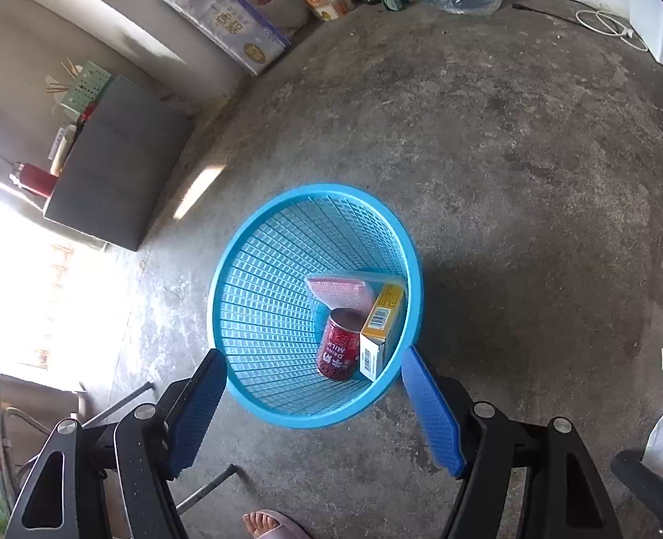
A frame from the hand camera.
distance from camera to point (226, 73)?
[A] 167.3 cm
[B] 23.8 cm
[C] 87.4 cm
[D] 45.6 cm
[C] 87.4 cm
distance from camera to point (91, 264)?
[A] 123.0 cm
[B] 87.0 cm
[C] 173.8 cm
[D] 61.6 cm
[A] 123.0 cm
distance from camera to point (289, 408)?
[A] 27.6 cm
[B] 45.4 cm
[A] 27.6 cm
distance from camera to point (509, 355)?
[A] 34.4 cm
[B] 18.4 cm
[A] 34.4 cm
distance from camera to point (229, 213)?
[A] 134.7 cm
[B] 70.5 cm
[B] 70.5 cm
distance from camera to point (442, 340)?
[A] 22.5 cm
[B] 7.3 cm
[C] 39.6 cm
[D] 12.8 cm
[C] 39.6 cm
